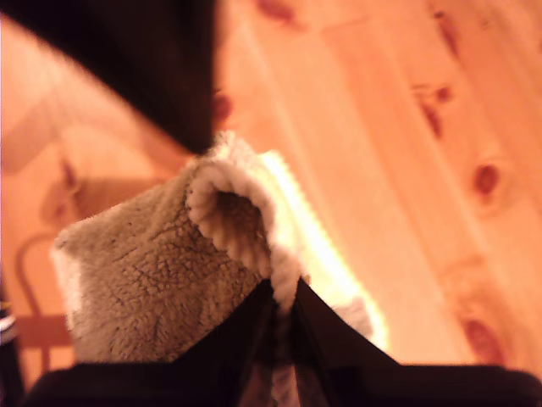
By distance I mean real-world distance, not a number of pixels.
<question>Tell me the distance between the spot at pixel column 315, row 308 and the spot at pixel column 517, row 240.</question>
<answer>~0.227 m</answer>
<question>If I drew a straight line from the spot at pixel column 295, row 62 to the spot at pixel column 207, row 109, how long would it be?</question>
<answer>~0.179 m</answer>
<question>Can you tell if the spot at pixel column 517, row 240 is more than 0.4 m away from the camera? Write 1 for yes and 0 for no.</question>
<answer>0</answer>
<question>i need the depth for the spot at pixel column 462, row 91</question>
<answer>~0.291 m</answer>
